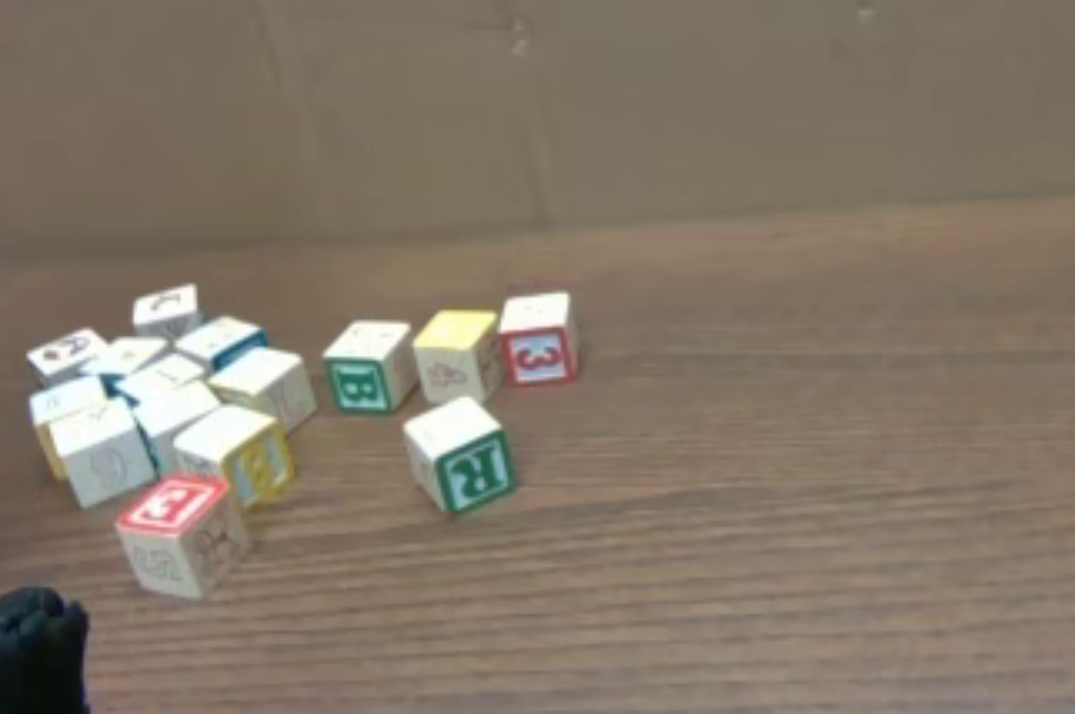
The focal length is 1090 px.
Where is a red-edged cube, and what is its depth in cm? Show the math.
Position in the image: (539, 328)
Edges: (540, 295), (540, 382)
Apparent span = 382 - 295 = 87 px
Real span ≈ 3.9 cm
Distance = focal length · real span / apparent span = 1090 · 3.9 / 87 = 48.9 cm
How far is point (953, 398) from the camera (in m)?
0.44
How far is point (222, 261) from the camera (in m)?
0.68
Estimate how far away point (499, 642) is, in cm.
35.3
